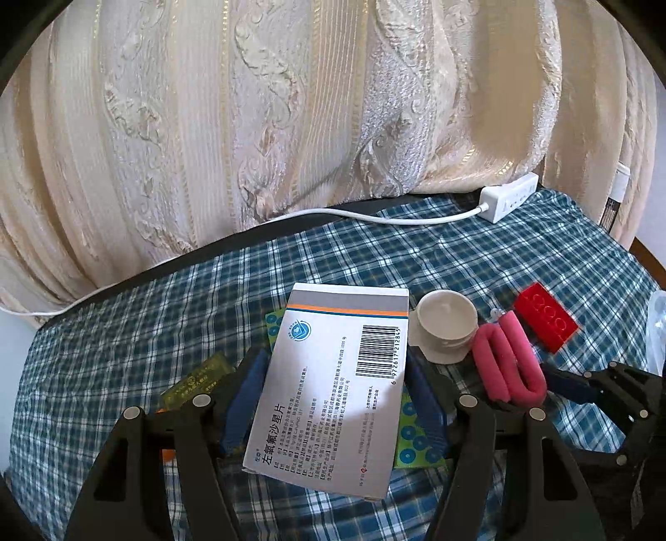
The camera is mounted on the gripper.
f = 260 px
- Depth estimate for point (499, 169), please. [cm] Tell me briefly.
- Roughly 27.2 cm.
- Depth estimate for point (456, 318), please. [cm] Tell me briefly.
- Roughly 17.8 cm.
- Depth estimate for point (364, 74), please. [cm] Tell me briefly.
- Roughly 18.7 cm.
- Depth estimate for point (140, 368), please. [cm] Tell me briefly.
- Roughly 20.2 cm.
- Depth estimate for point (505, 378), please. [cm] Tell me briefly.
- Roughly 14.0 cm.
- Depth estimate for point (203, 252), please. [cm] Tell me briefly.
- Roughly 33.6 cm.
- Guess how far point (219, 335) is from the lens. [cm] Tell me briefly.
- Roughly 22.4 cm.
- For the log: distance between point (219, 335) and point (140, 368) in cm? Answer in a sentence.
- It comes to 10.6 cm.
